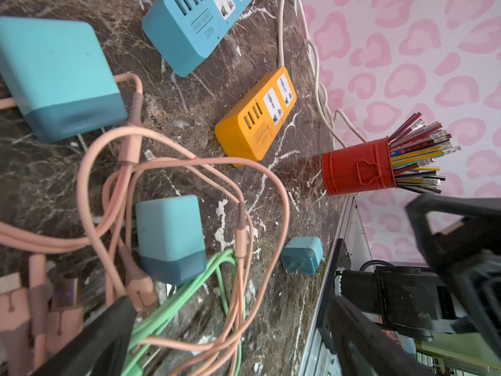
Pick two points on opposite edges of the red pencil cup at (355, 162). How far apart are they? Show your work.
True span ≈ 8.4 cm
Edge pixels: (353, 146), (361, 191)
Span in pixels = √((361 − 353)² + (191 − 146)²) = 46 px
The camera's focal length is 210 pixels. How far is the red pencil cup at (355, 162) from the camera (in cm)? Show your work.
Distance from the camera = focal length × true span / span in pixels = 210 × 8.4 / 46 = 38.3 cm
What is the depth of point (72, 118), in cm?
10.1
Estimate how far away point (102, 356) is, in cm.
7.8
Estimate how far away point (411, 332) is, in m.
0.282
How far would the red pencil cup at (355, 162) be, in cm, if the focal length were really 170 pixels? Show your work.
Distance from the camera = focal length × true span / span in pixels = 170 × 8.4 / 46 = 31.0 cm
